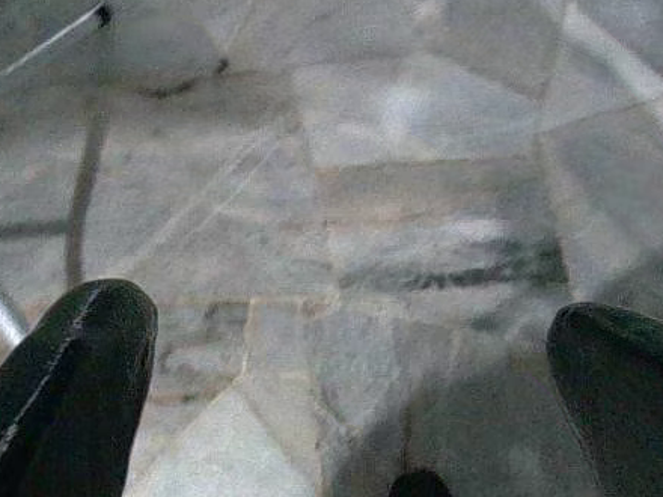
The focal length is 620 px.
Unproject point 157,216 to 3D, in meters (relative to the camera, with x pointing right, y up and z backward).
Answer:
(-0.220, 0.040, -0.770)

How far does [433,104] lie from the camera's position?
0.782 meters

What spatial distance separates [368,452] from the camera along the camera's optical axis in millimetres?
660

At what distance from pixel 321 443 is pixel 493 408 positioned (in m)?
0.192

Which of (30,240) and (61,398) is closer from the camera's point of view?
(61,398)

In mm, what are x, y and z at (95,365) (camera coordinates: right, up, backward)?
(-29, -14, -74)

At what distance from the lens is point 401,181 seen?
754 mm

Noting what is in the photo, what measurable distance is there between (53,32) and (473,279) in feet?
2.192

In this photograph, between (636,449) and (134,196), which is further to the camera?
(134,196)

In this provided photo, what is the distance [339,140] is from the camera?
0.779 m

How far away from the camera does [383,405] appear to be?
0.675 metres

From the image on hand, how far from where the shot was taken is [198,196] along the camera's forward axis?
77.3cm

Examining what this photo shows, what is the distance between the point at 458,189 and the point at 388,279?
0.141 m

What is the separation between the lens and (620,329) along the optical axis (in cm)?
8.6

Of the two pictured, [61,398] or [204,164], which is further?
[204,164]

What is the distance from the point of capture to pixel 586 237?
71.3cm

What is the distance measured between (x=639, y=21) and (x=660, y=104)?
0.401ft

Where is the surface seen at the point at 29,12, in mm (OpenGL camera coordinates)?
(-429, 335, -874)

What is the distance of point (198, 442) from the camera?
0.680 metres

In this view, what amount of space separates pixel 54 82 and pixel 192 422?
50.7 centimetres

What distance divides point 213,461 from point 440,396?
0.867 ft
